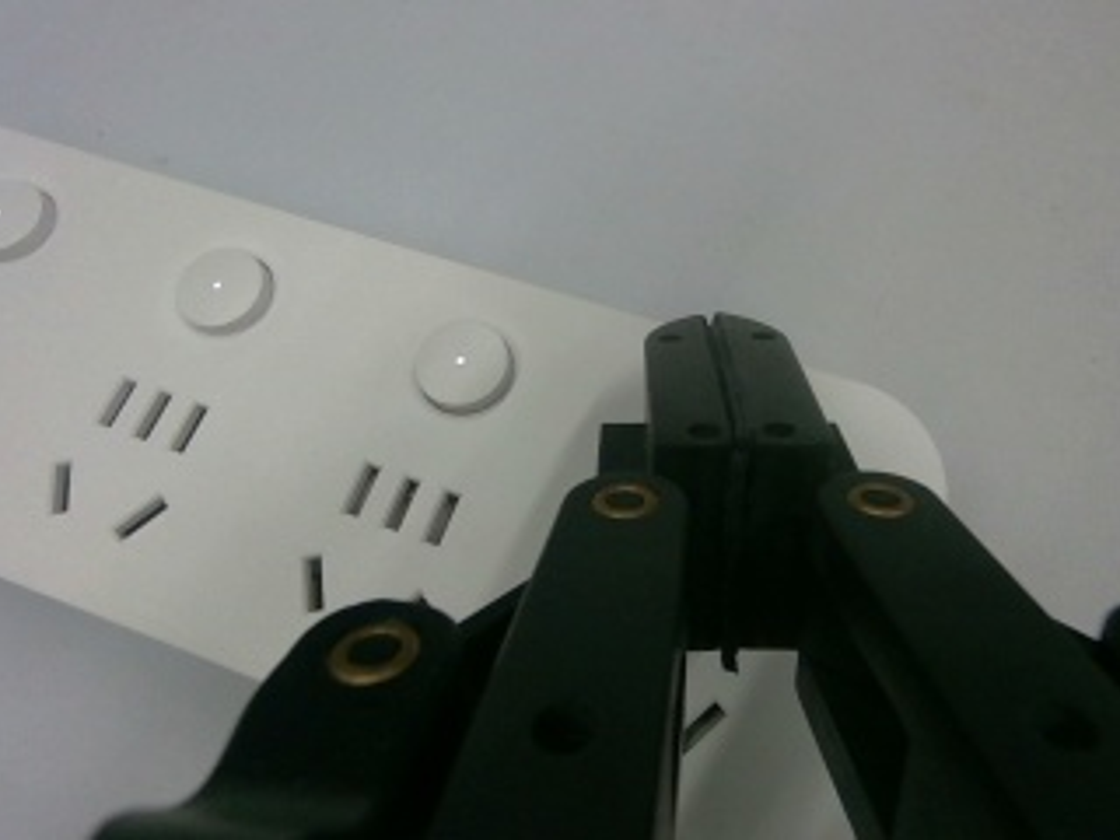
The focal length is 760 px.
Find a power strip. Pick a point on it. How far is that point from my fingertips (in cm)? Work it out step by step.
Where the fingertips would meet: pixel (691, 387), depth ≈ 10.8 cm
Power strip: pixel (267, 474), depth ≈ 11.1 cm
Forward = object depth − fingertip depth = 11.1 − 10.8 = 0.3 cm
Right of the fingertips ≈ -6.2 cm
Down from the fingertips ≈ 1.3 cm
Distance = √(forward² + right² + down²) = √(0.3² + (-6.2)² + 1.3²) = 6.3 cm
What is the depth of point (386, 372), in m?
0.12
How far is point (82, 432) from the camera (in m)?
0.11
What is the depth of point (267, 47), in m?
0.18
